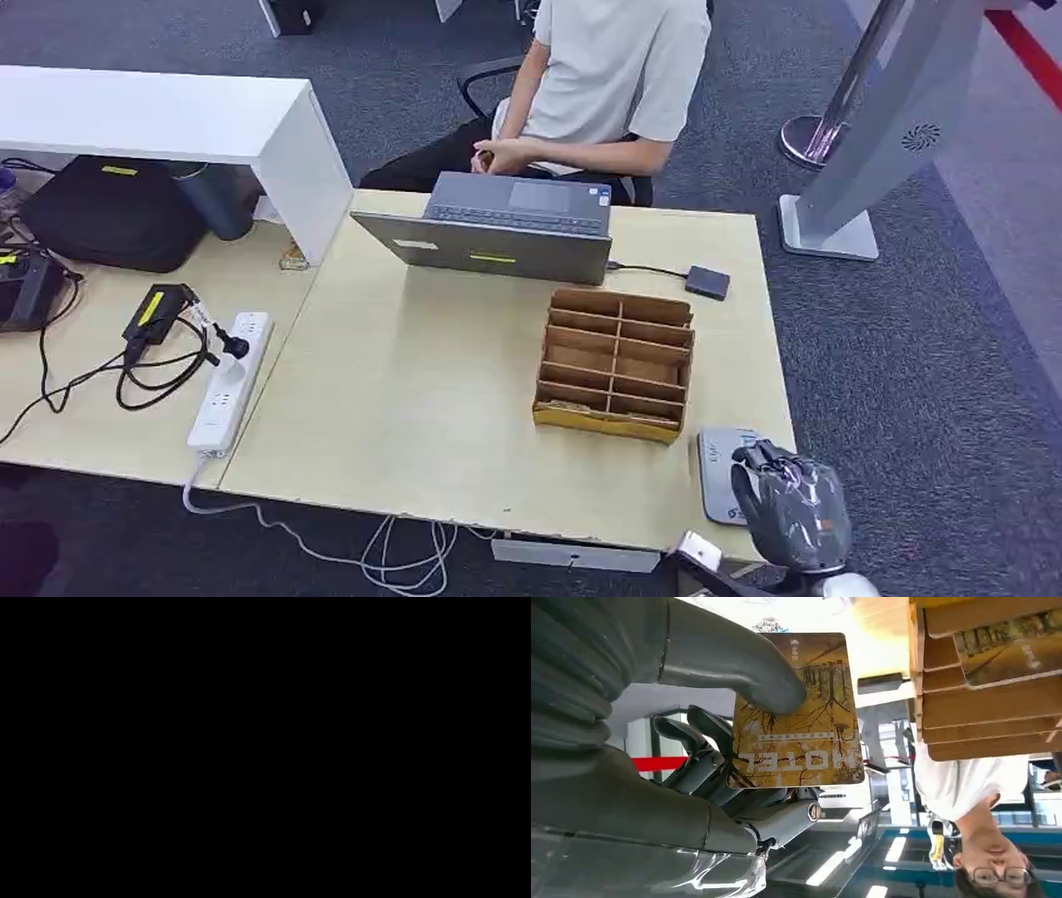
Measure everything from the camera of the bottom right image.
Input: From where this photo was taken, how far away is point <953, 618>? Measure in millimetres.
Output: 150mm
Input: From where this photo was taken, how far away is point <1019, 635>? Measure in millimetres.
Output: 135mm
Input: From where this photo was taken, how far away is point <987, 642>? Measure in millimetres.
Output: 141mm
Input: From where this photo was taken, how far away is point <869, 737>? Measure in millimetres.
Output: 3663mm
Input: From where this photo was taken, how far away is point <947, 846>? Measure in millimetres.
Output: 1903mm
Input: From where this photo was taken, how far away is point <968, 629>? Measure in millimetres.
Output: 147mm
